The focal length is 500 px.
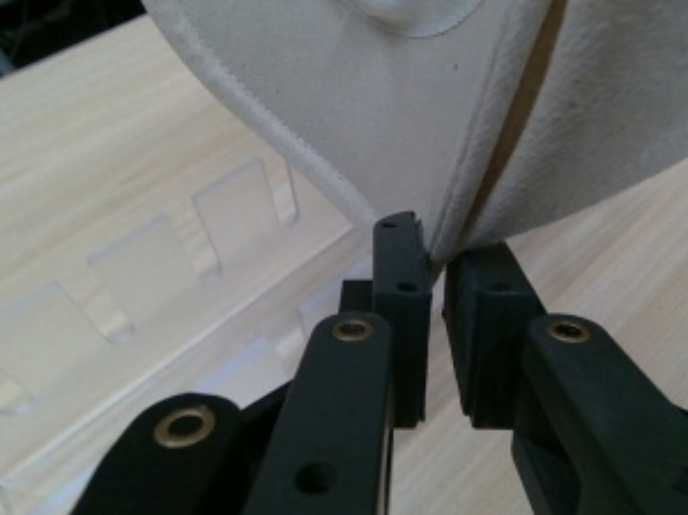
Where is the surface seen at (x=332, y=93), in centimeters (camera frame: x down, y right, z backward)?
(-4.9, -0.3, -15.1)

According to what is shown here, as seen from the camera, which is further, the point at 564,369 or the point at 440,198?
the point at 440,198

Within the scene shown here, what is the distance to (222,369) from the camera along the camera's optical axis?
0.21 m

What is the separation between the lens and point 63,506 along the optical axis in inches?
7.39

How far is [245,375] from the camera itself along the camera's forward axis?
0.677ft

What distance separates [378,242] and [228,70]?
10.4 centimetres

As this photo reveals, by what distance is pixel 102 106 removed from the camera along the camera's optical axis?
0.34 m

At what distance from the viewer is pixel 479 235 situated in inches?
3.75

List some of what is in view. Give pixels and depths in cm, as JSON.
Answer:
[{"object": "cloth", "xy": [601, 86], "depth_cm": 7.3}]

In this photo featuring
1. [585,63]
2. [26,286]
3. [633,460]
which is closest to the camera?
[633,460]

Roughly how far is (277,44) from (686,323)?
7.40 inches

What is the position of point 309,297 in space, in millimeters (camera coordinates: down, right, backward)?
(18, -14, -223)

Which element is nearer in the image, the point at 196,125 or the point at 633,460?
the point at 633,460

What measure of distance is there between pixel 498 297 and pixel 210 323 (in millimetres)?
164

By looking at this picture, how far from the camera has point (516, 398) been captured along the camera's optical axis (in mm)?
82

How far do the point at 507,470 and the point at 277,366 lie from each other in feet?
0.32

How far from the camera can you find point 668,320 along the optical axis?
191 mm

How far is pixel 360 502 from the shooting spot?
0.156 ft
